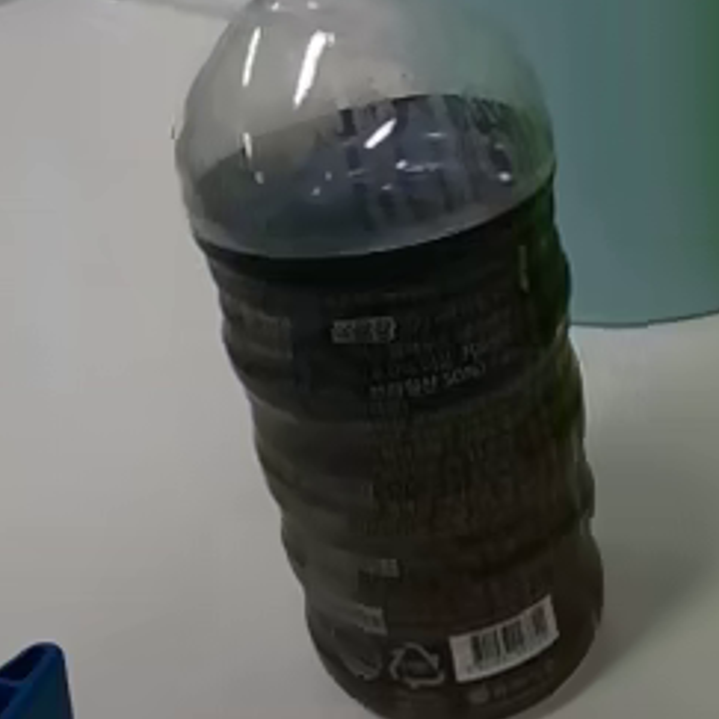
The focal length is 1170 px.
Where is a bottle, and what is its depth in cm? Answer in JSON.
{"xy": [392, 285], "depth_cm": 19.1}
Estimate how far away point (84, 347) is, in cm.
41.9
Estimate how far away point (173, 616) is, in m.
0.29
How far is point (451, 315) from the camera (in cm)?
19.7
